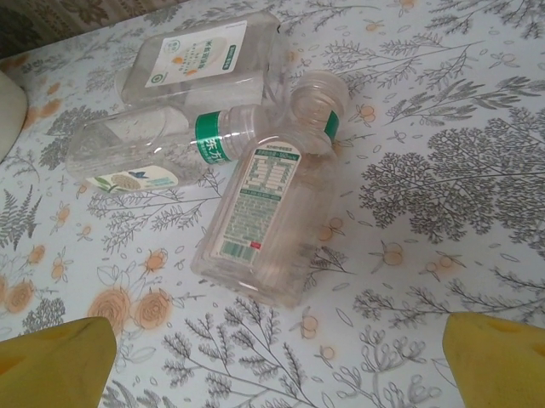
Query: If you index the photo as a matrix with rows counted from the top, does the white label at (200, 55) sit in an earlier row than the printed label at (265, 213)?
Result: Yes.
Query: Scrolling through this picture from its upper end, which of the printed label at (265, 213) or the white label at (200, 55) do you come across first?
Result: The white label.
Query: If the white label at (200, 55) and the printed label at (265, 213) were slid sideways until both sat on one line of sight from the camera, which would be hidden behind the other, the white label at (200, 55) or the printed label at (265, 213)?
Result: The white label.
